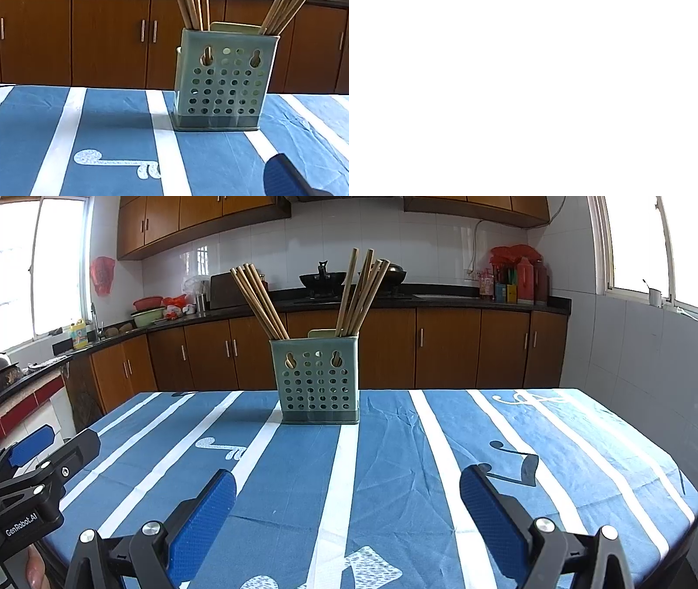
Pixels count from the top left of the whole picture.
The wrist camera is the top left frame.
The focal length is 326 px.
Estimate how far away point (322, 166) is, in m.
0.338
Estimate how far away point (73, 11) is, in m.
1.485
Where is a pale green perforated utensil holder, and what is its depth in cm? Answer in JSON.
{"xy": [220, 83], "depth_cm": 41.2}
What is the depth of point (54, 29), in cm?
150.8
